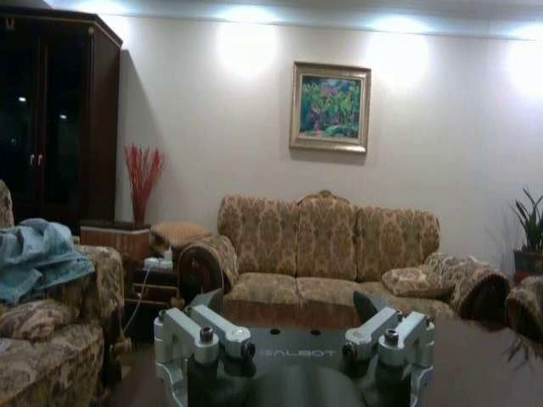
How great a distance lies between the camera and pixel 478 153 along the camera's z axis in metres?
2.83

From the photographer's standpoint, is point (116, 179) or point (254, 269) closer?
point (254, 269)

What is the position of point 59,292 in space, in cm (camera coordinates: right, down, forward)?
(-100.1, 30.6, 127.7)

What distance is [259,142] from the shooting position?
2.86 metres

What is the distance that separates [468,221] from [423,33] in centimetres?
153.3

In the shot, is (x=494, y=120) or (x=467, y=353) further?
(x=494, y=120)

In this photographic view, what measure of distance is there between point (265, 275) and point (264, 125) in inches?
46.88

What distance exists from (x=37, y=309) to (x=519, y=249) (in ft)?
12.00

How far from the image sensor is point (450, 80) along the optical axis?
283.4cm

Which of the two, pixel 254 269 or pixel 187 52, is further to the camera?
pixel 187 52

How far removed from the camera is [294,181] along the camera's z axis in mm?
2855

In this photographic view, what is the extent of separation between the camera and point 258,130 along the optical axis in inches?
112.86

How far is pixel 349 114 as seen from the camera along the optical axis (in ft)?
9.34

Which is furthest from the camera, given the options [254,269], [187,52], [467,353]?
[187,52]

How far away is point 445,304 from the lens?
1954mm

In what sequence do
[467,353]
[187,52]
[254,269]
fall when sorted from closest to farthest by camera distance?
[467,353]
[254,269]
[187,52]

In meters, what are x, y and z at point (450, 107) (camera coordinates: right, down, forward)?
(1.823, -0.763, 2.833)

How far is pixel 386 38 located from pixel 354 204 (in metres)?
1.37

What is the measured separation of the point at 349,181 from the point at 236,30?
5.456 ft

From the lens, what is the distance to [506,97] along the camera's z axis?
9.267ft

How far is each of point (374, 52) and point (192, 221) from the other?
7.535 feet

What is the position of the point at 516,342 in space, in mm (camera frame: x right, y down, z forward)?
(1114, 476, 1261)

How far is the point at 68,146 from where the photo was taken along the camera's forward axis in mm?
2482
